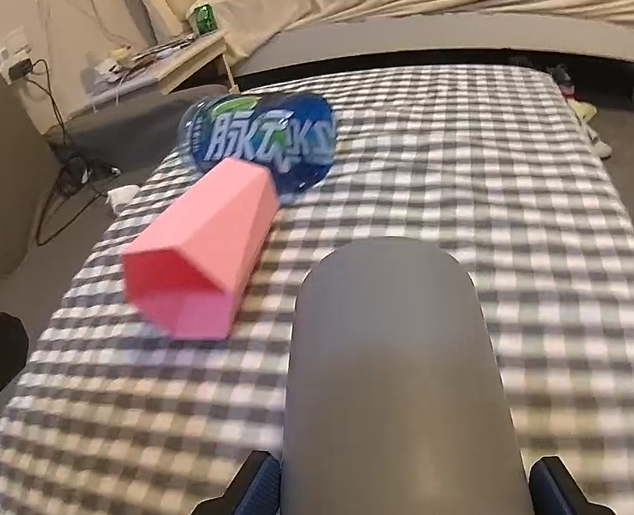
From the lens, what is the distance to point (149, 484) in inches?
6.67

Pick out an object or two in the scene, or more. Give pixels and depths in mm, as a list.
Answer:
- checkered worktop [548, 209]: 237 mm
- grey cup [398, 394]: 96 mm

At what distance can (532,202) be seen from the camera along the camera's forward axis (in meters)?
0.245

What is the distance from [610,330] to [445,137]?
0.202 meters

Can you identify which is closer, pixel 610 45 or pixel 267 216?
pixel 267 216

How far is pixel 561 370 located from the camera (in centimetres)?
15.8

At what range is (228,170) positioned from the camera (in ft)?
0.832

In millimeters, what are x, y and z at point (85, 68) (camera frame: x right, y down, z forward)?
(-817, -679, 1258)

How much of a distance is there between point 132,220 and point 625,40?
5.237ft

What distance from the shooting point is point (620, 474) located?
11.7cm

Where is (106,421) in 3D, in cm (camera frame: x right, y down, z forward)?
(-11.7, 7.9, 20.3)

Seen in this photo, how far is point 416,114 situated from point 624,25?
4.469 ft

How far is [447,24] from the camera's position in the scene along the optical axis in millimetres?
1309

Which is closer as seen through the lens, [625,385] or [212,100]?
[625,385]

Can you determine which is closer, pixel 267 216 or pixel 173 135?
pixel 267 216

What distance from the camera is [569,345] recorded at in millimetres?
166

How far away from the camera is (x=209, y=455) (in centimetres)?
17.3

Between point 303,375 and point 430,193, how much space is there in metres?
0.188
